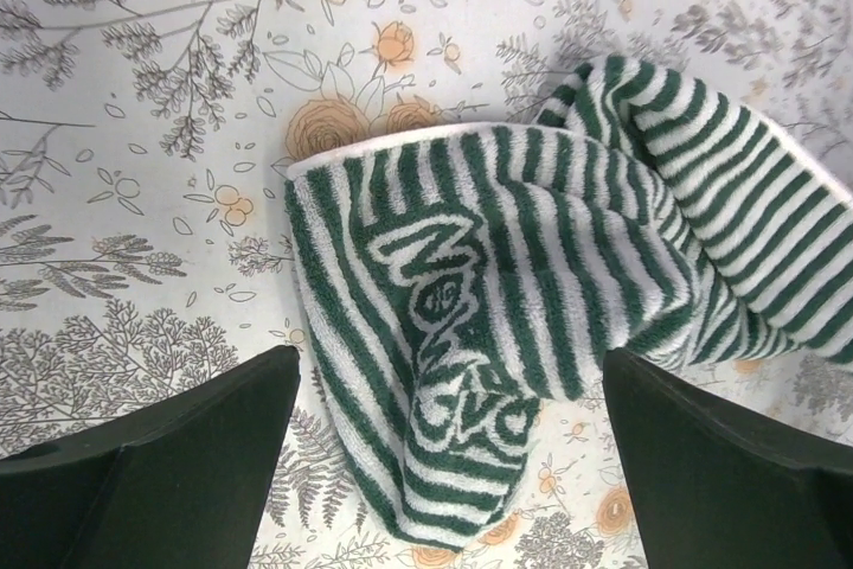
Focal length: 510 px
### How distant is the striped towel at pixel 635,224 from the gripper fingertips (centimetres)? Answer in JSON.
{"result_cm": 14.5}

